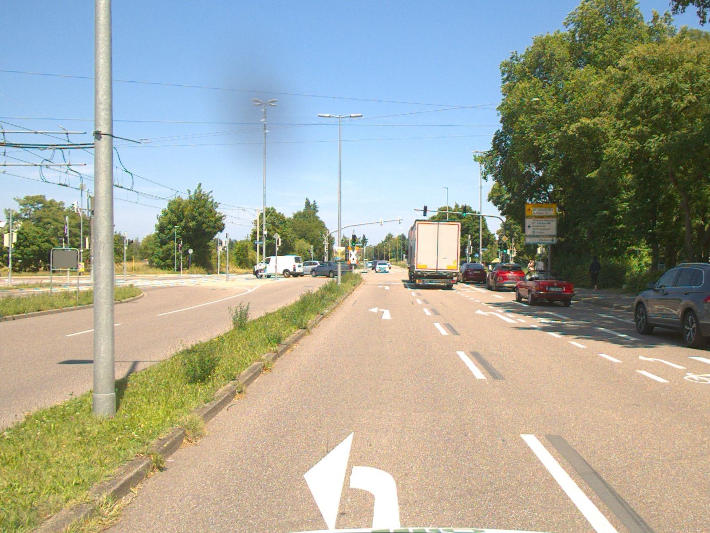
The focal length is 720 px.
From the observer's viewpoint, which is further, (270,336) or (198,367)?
(270,336)

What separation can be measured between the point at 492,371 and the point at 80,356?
21.9 feet

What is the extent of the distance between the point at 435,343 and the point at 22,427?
8.84 metres

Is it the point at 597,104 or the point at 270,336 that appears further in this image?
the point at 597,104

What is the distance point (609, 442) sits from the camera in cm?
621

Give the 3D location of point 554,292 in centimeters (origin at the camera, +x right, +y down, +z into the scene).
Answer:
(758, 95, 2692)

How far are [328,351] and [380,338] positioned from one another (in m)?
2.41

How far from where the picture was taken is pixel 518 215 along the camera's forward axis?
2295 inches

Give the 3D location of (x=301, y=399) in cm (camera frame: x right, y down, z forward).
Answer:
(-60, 142, 805)

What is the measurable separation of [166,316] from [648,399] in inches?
602

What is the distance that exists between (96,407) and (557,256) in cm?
4803

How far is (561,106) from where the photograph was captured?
132ft

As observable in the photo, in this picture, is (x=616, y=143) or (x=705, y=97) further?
(x=616, y=143)

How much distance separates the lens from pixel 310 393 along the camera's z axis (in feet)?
27.4

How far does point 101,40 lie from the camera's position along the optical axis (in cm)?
634

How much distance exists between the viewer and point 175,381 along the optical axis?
8331 millimetres

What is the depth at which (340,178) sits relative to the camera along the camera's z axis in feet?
124

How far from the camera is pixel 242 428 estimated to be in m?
6.60

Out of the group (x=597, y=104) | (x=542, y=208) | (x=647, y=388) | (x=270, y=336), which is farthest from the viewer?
(x=542, y=208)

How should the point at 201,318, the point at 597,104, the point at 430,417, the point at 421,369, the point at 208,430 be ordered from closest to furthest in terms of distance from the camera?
the point at 208,430, the point at 430,417, the point at 421,369, the point at 201,318, the point at 597,104

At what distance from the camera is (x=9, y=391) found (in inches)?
346

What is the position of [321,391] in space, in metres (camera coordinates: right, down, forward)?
(-0.40, 1.41, 8.54)

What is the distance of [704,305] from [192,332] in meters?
10.6
